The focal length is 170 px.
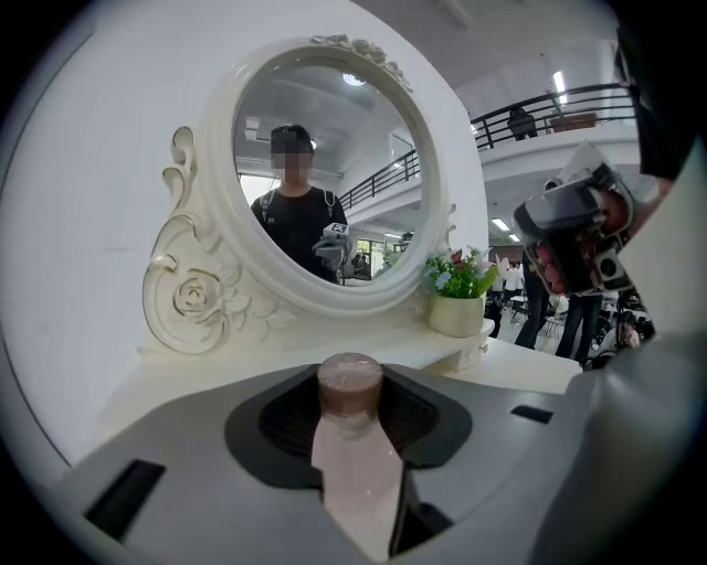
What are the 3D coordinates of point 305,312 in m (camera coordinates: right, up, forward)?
(-0.071, -0.046, 0.247)

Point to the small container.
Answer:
(351, 390)

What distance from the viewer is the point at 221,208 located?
165 mm

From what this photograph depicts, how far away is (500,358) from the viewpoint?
34.8 cm

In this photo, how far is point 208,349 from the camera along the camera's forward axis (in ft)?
0.574

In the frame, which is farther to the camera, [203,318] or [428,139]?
[428,139]

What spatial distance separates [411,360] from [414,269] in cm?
18.5

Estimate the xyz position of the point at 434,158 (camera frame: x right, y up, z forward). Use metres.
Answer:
(0.227, 0.342, 0.367)

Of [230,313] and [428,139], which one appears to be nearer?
[230,313]

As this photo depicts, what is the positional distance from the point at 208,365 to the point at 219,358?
22 millimetres

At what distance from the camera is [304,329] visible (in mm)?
251

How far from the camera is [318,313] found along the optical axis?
258 millimetres

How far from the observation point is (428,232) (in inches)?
15.33

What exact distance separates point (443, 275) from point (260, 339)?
337 mm

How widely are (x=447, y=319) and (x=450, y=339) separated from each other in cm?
4.1

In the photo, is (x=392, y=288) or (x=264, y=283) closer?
(x=264, y=283)

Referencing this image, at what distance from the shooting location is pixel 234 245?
7.11 inches

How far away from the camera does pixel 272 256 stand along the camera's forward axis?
0.204 meters
